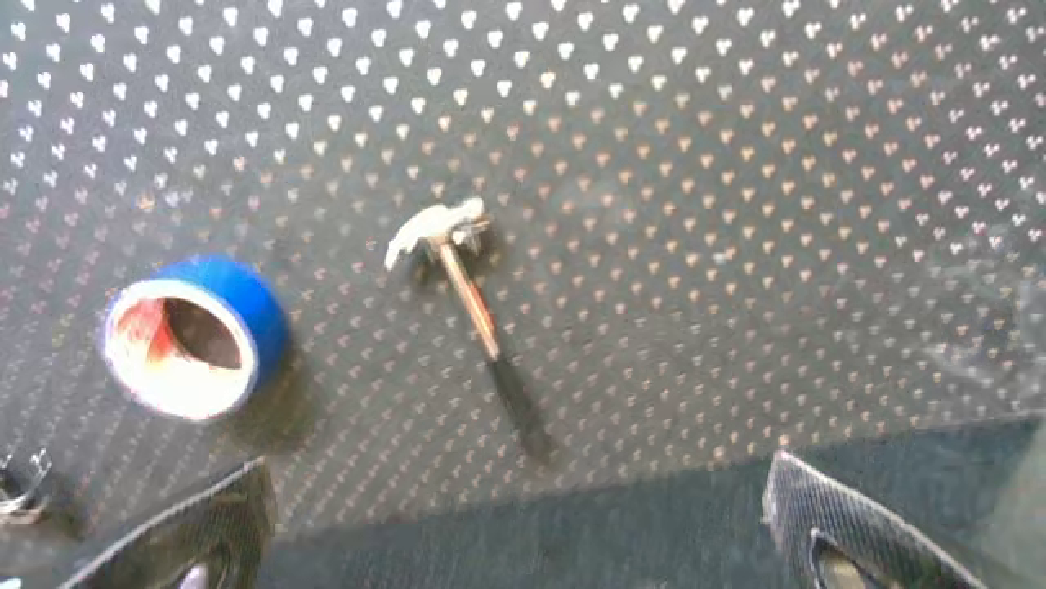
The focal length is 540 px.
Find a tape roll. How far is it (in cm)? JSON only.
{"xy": [193, 328], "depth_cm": 36.6}
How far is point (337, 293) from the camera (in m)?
0.356
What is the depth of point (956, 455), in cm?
38.9
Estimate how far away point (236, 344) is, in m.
0.373
